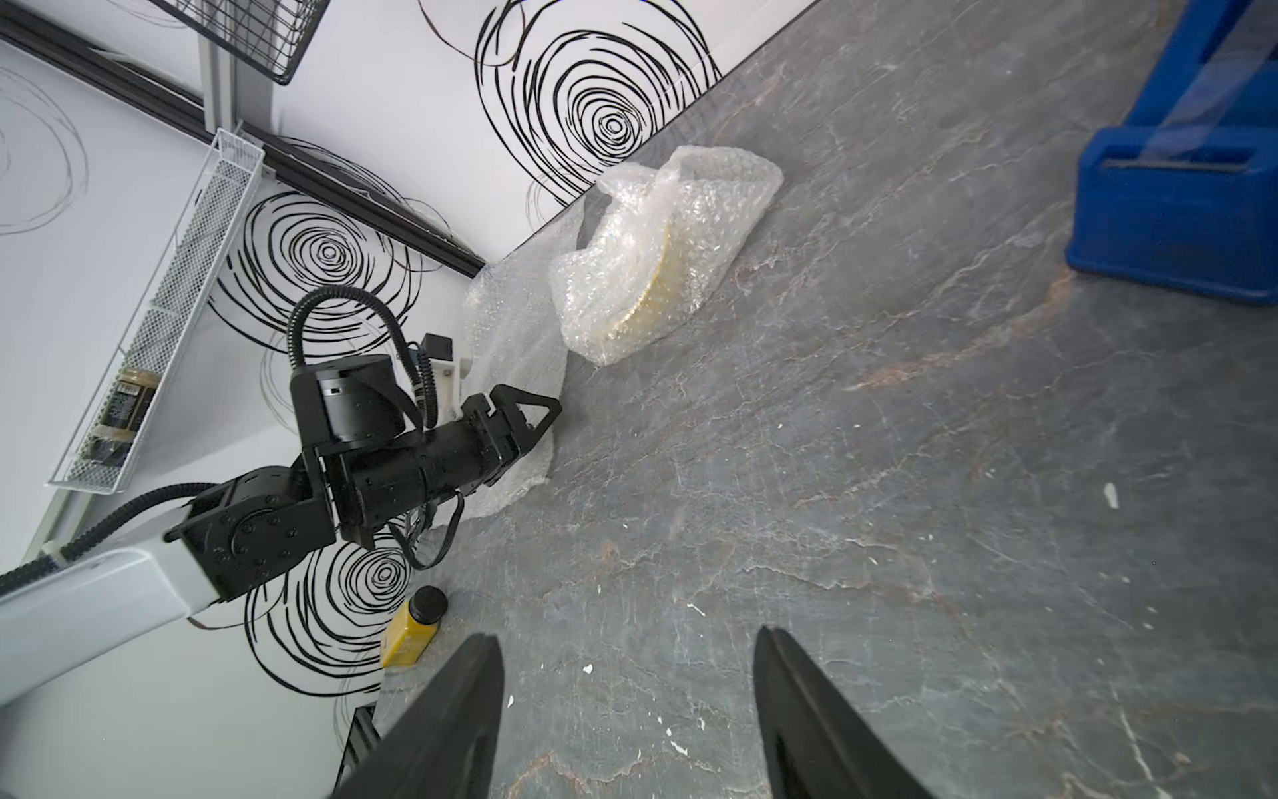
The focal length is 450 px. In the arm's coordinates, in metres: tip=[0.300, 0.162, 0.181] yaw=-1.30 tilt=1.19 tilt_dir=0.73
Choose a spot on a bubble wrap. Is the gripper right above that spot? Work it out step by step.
Bubble wrap: at (632, 287)
Spot straight below the gripper: (919, 664)
Gap right in the picture ≈ -0.110 m
Gap up in the picture ≈ 0.234 m
Picture right, in the arm's axes = (cos(yaw), sin(yaw)) = (cos(-1.30), sin(-1.30)) = (0.267, -0.964)
Picture up, in the arm's axes = (-sin(yaw), cos(yaw)) = (0.964, 0.267)
Move = gap right × picture right + gap up × picture up = -0.110 × (0.267, -0.964) + 0.234 × (0.964, 0.267) = (0.196, 0.169) m
New position = tip + move = (0.300, 0.162) + (0.196, 0.169) = (0.496, 0.331) m
Length of the move = √(0.196² + 0.169²) = 0.259 m
Lined up (within 0.02 m)? 0.259 ≥ 0.02, so no
